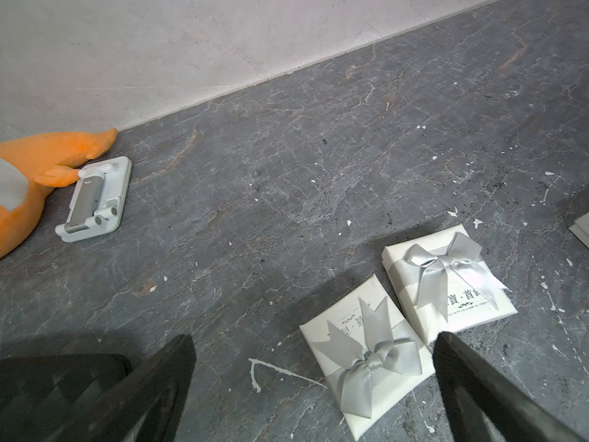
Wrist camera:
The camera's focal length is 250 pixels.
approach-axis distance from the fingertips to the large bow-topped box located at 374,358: 4.8 cm
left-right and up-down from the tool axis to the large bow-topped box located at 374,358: Right: 4.2 cm, down: 7.6 cm
